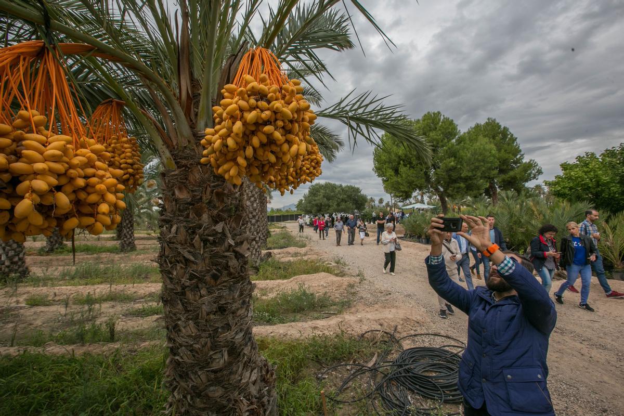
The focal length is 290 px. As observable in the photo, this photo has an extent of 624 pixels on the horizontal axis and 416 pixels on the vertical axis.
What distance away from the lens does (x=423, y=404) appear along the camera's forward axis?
133 inches

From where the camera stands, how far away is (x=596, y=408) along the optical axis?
10.7 ft

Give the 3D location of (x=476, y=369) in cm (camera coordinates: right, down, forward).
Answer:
(120, 118, 214)

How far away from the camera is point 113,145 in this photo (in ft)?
7.04

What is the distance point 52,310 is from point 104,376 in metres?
4.02

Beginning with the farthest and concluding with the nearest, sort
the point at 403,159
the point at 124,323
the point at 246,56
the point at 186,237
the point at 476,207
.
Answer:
the point at 403,159, the point at 476,207, the point at 124,323, the point at 186,237, the point at 246,56

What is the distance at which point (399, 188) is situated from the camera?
973 inches

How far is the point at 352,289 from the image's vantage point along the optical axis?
7859 mm

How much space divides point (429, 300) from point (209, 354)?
234 inches

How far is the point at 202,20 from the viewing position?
2318 mm

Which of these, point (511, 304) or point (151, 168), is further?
point (151, 168)

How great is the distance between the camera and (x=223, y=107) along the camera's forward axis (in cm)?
157

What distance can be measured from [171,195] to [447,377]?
3871 millimetres

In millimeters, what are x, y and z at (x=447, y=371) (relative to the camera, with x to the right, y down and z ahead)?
(1788, 2152, 3867)

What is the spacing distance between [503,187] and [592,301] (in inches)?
1192

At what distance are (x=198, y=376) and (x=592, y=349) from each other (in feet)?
19.0

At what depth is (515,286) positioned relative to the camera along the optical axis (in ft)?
6.14

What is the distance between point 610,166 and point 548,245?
8817mm

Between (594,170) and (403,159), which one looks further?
(403,159)

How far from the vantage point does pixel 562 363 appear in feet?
13.6

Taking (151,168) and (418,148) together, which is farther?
(151,168)

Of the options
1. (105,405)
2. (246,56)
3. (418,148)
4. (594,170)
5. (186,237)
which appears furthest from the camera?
(594,170)

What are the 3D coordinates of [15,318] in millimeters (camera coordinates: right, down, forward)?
(-5618, 2093, 5547)
